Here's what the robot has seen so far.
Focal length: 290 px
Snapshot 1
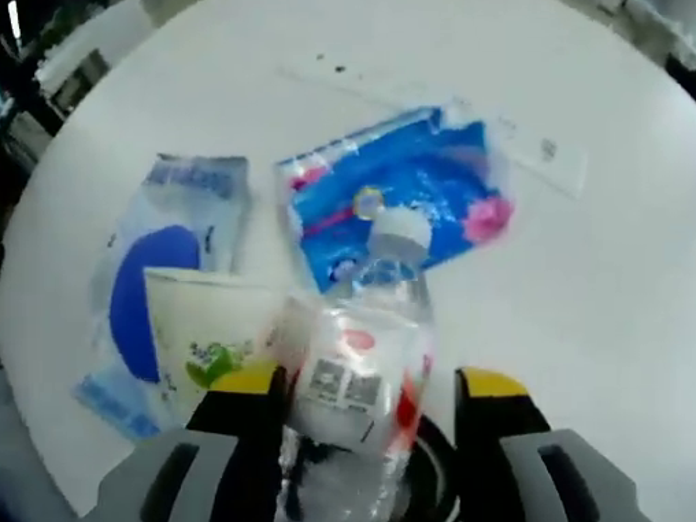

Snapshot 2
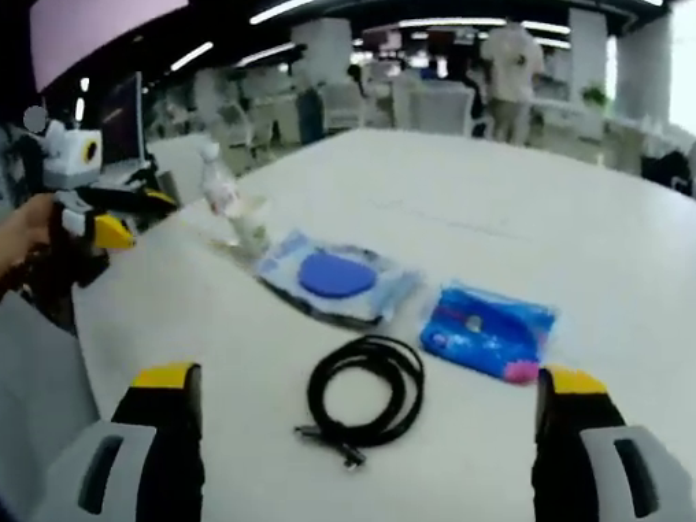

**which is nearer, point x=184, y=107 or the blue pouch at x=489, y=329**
The blue pouch at x=489, y=329.

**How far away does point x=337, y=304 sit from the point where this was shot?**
~0.334 m.

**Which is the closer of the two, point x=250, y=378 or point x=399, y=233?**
Point x=250, y=378.

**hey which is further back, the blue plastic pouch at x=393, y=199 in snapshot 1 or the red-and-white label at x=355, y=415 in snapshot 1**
The blue plastic pouch.

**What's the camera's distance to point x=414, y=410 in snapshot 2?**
~0.219 m.

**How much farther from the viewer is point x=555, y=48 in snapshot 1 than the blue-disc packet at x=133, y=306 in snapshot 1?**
~0.073 m.

